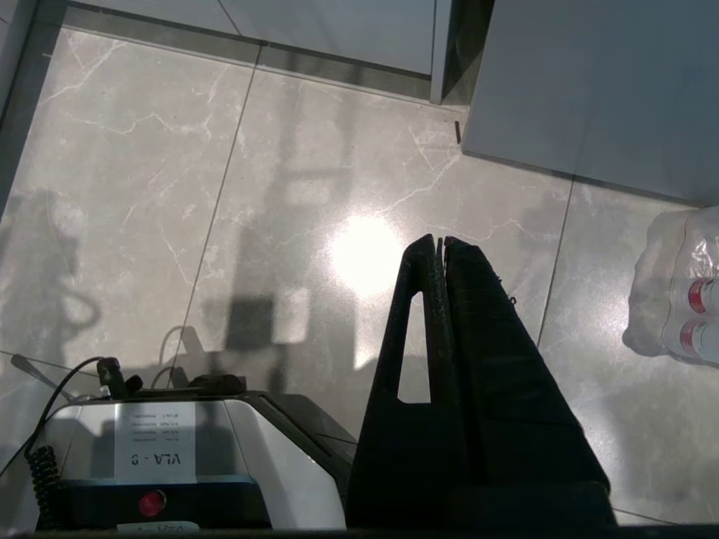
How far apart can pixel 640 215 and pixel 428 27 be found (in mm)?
468

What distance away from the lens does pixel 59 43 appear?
0.917m

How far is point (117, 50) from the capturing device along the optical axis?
904 mm

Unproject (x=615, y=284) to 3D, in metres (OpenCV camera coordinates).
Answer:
(0.428, 0.024, 0.763)

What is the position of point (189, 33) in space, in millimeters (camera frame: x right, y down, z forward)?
(-308, -429, 893)

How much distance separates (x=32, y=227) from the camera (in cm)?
90.0

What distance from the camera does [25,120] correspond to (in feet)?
3.000

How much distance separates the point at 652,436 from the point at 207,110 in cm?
94.9

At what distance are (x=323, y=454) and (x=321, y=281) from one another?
305 mm

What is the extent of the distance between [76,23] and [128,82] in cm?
15.3

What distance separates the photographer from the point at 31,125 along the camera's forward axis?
2.996 ft

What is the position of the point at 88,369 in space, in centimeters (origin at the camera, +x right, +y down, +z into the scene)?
(-46.9, 17.4, 86.9)

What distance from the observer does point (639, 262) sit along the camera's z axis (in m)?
0.759

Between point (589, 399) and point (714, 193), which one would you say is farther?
point (589, 399)

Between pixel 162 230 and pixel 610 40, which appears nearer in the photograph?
pixel 610 40

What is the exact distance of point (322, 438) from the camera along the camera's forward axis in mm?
817

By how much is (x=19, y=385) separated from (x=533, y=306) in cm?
90.2

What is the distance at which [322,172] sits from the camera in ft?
2.762

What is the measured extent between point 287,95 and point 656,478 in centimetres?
90.8

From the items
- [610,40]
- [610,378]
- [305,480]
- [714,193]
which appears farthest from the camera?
[610,378]

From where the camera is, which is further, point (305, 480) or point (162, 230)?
point (162, 230)

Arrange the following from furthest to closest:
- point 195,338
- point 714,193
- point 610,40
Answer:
point 195,338
point 714,193
point 610,40

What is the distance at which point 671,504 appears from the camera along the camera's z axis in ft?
2.420
